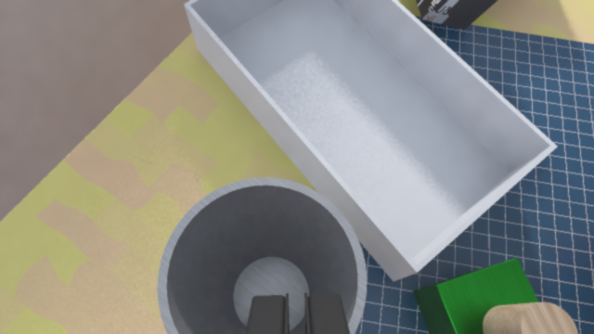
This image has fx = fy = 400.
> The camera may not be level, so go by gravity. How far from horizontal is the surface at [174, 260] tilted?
89°
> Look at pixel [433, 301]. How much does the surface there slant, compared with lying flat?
90°
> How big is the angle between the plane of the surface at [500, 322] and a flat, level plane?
90°
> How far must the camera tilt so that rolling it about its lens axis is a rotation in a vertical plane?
69°
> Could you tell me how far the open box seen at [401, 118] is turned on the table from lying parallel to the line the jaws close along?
53°
